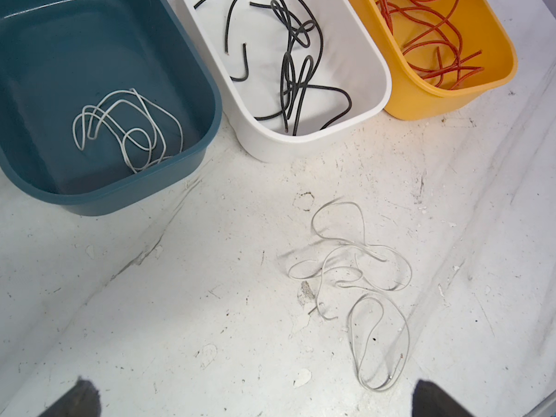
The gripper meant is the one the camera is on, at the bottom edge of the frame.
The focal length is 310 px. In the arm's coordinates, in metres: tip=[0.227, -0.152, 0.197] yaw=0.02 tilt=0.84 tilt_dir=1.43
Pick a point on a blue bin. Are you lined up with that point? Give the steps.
Blue bin: at (60, 27)
Where the gripper would land, going straight down: (214, 369)
Offset right in the picture ≈ -0.169 m
Offset up in the picture ≈ 0.297 m
Picture right, in the arm's axes = (cos(yaw), sin(yaw)) = (cos(0.02), sin(0.02)) = (1.000, 0.020)
Picture up, in the arm's axes = (-sin(yaw), cos(yaw)) = (-0.020, 1.000)
Move = offset right × picture right + offset up × picture up = -0.169 × (1.000, 0.020) + 0.297 × (-0.020, 1.000) = (-0.175, 0.294) m
Goal = tip + move = (0.227, -0.152) + (-0.175, 0.294) = (0.052, 0.142) m
Distance to move = √((-0.175)² + 0.294²) = 0.342 m
Lined up (within 0.02 m)? 0.342 ≥ 0.02, so no
